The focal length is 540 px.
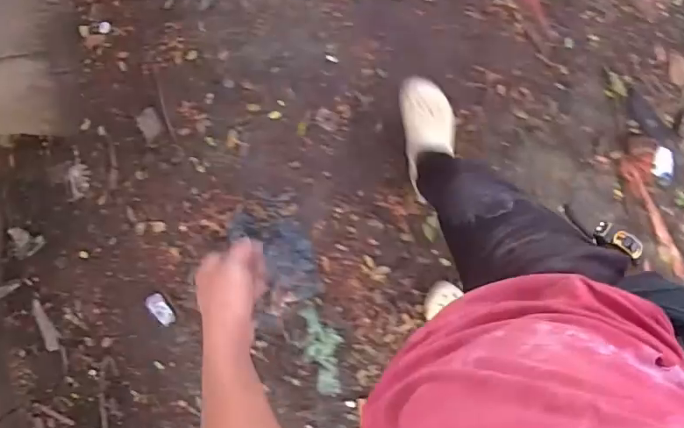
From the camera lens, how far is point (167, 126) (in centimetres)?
133.7

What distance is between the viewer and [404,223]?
131.6 centimetres

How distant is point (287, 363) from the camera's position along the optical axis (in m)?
1.37

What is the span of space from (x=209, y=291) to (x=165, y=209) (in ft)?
2.82

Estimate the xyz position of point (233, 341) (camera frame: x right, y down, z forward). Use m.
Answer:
(-0.110, 0.121, 0.514)

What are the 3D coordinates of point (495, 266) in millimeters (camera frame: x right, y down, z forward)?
(181, 61, 618)

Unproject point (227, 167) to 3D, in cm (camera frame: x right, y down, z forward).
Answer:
(-29.3, -12.2, 135.0)

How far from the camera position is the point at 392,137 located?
51.32 inches

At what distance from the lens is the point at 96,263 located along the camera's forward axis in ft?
4.56

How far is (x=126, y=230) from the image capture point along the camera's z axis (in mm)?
1367

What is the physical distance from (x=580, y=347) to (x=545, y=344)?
0.090 ft

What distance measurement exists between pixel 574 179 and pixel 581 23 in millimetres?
418

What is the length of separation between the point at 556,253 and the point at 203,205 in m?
1.00

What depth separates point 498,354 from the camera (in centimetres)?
37.7

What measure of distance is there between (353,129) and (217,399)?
0.93 m

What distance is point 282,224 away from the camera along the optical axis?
4.425ft

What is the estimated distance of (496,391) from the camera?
32.5 cm
